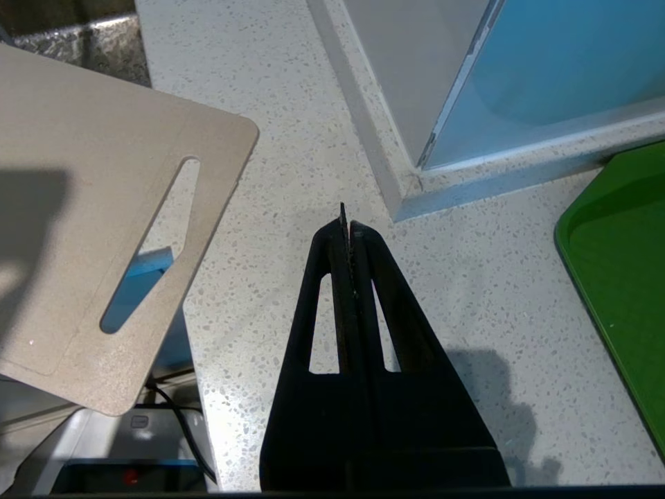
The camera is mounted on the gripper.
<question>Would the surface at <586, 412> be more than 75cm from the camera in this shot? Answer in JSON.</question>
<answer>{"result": false}</answer>
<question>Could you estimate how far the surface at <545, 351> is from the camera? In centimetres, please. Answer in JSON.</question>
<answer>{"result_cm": 34}</answer>
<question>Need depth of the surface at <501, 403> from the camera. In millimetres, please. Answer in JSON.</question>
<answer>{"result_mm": 321}</answer>
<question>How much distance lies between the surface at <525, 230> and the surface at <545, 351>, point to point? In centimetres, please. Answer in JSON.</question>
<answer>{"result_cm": 10}</answer>
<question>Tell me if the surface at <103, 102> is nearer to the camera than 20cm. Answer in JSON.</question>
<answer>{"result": false}</answer>
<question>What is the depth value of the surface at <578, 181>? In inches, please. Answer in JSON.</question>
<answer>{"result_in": 16}</answer>
